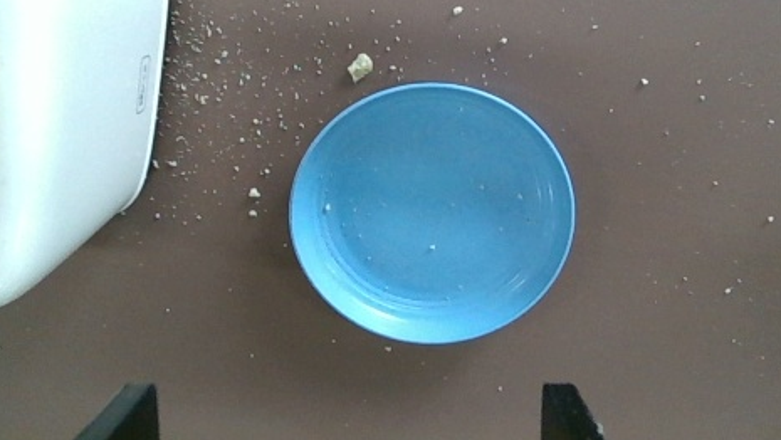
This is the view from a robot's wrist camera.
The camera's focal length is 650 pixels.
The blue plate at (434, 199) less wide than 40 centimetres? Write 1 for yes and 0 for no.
1
